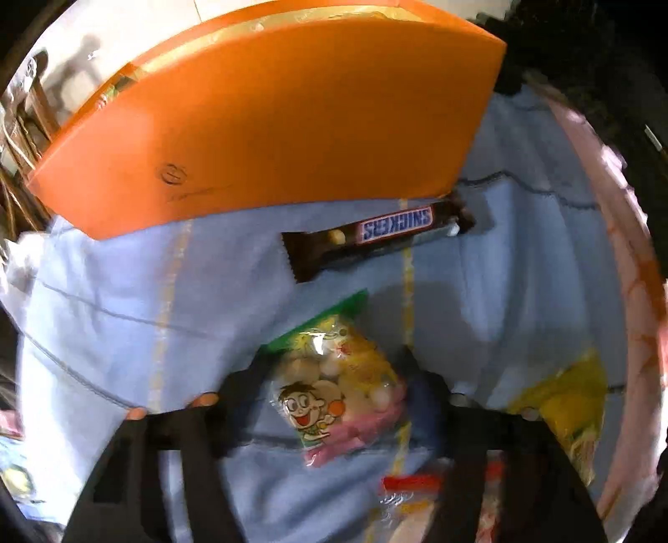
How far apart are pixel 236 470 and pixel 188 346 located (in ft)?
0.262

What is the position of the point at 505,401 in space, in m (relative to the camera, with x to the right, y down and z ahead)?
(0.097, 0.067, 0.111)

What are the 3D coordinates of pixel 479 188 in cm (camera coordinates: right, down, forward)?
(10.6, -7.1, 15.9)

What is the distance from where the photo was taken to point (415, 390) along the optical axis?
9.0cm

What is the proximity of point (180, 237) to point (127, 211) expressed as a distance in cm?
5.3

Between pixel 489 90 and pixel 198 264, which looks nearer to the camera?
pixel 489 90

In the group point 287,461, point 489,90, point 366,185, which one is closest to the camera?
point 489,90

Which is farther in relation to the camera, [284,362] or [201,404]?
[284,362]

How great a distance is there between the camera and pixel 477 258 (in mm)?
141

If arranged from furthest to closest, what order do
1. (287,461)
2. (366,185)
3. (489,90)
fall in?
(366,185), (287,461), (489,90)

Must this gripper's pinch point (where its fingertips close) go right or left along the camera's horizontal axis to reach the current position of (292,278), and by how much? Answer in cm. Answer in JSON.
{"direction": "left", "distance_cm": 2.5}

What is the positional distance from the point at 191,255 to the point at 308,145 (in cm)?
10.9

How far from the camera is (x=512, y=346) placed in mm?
121

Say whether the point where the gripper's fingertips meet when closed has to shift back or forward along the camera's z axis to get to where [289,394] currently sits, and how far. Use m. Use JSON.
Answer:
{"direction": "back", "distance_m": 0.033}

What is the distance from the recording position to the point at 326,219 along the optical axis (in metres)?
0.157

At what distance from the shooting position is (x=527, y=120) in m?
0.193

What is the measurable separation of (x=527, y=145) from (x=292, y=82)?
0.244 meters

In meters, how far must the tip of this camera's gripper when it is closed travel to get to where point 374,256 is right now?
0.059

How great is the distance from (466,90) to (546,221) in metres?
0.135

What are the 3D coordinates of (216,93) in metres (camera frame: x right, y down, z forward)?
(-0.049, -0.079, 0.077)

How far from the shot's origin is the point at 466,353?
123mm

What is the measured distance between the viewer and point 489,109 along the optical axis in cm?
19.9

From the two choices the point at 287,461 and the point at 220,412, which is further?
the point at 287,461

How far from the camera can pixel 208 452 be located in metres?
0.053

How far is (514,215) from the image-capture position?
0.490 feet

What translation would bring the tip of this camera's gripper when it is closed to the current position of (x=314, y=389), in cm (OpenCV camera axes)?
(-0.9, 0.6, -3.3)

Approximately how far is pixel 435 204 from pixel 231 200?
0.128 metres
